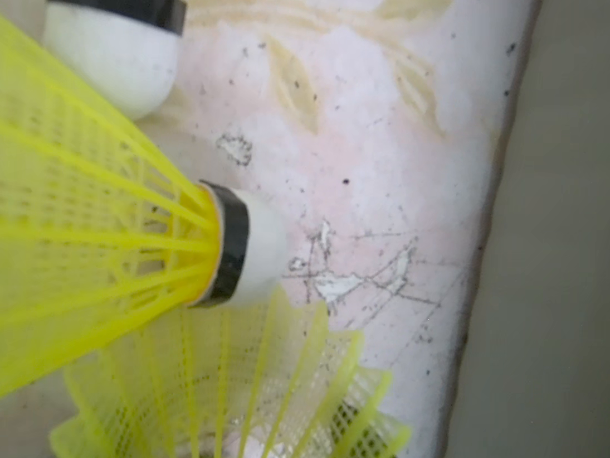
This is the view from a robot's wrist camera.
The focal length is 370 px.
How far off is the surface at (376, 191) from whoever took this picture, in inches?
Roughly 4.8 in from the viewpoint.
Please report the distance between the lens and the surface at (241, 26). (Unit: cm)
I'd say 9.3 cm.
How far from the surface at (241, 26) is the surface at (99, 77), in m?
Just about 0.045 m.
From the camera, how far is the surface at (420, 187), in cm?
12.9 cm or so.
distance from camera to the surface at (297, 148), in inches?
Estimated at 4.2 in.
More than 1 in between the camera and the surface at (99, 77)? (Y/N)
Y
